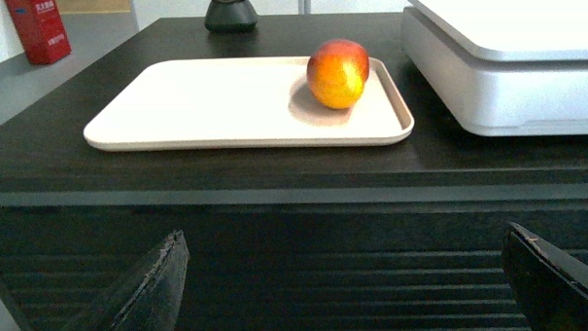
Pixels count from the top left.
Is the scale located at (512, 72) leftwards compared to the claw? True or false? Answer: false
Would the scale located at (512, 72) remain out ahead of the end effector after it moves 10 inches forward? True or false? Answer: false
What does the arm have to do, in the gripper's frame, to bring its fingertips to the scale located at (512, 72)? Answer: right by 148 millimetres; down by 31 millimetres; forward by 209 millimetres
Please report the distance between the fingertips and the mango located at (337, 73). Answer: 292 millimetres
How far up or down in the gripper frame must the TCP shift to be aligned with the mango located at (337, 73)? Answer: down by 59 millimetres
